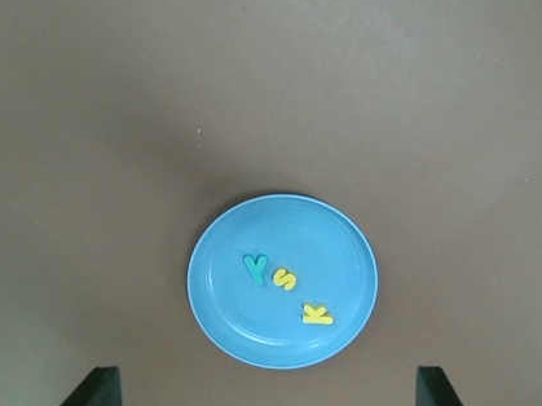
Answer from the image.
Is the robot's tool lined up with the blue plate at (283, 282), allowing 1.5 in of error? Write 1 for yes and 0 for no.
0
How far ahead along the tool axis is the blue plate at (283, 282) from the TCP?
36.9 cm more.
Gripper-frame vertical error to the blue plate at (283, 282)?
The gripper should go 7.2 cm down.
